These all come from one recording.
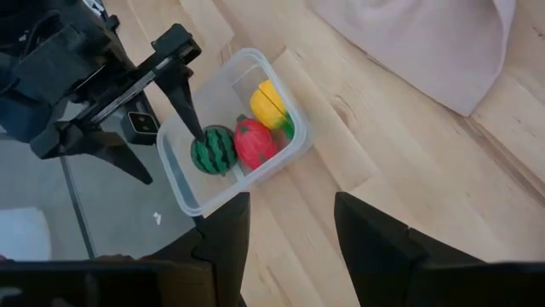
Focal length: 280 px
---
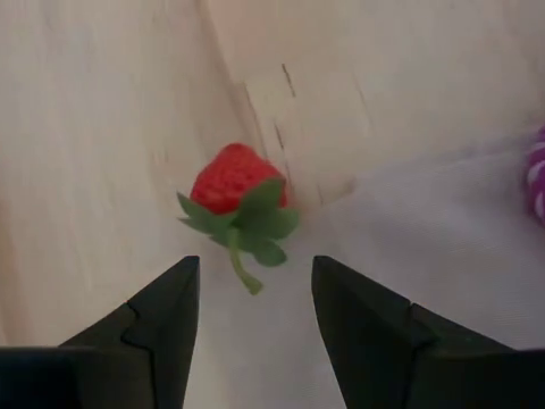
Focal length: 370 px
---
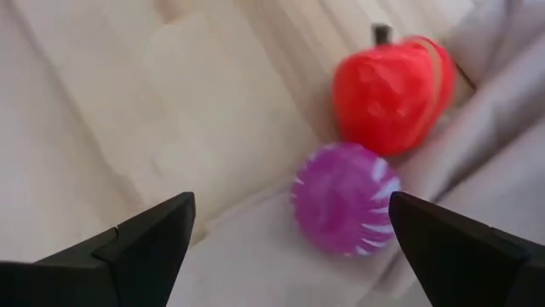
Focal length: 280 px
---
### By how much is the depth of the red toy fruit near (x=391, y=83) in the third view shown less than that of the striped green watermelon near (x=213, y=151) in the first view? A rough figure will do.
21 cm

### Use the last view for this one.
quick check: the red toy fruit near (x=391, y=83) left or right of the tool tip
right

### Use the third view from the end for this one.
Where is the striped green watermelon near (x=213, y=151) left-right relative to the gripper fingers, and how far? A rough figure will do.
left 8 cm

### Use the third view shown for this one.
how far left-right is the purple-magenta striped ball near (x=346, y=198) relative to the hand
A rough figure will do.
right 2 cm

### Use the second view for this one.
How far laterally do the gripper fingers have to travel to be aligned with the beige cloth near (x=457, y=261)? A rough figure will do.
right 6 cm

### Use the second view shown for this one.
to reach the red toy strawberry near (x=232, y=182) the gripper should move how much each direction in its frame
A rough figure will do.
left 1 cm; up 2 cm; forward 1 cm

